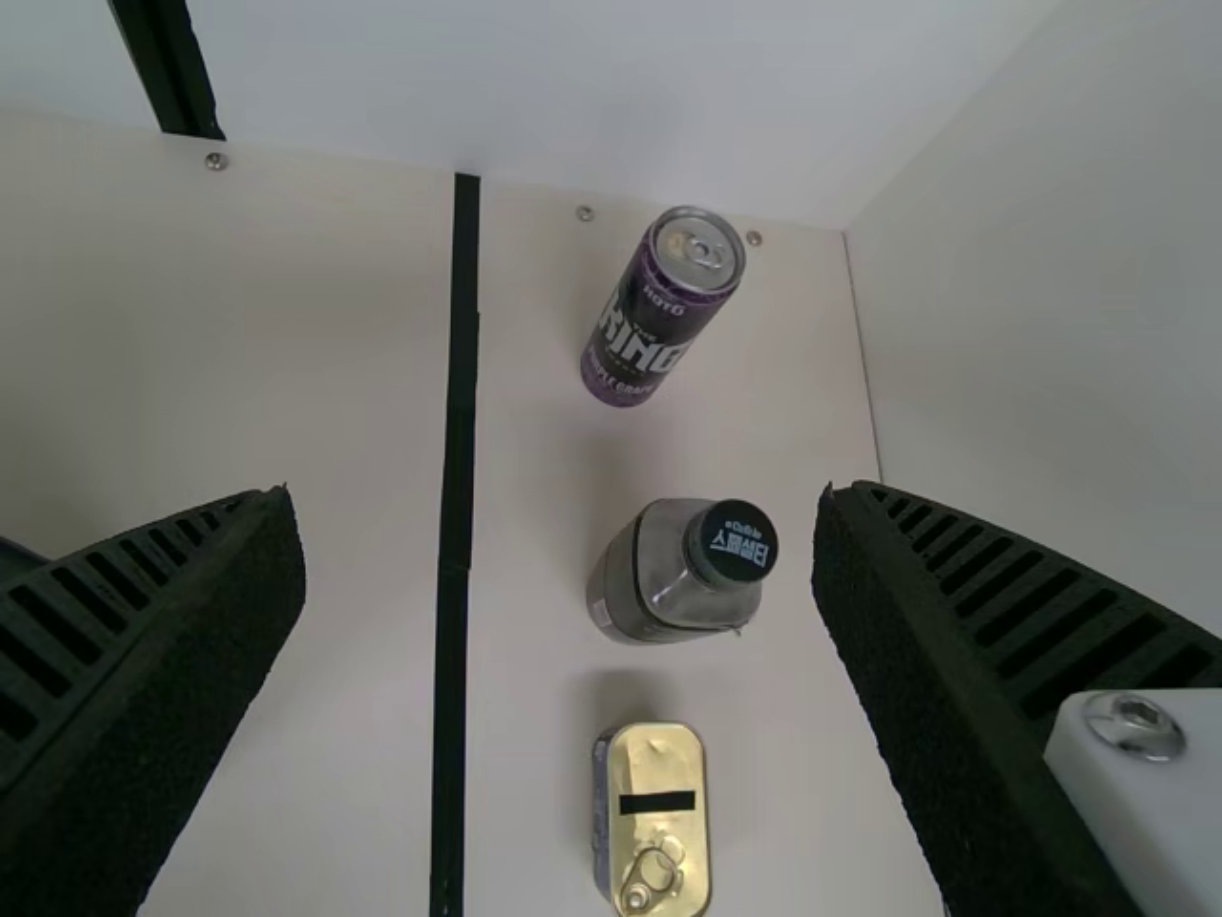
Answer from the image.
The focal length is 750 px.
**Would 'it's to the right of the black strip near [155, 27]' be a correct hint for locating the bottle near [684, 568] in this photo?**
Yes.

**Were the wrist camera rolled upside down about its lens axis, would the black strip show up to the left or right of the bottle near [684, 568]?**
Right.

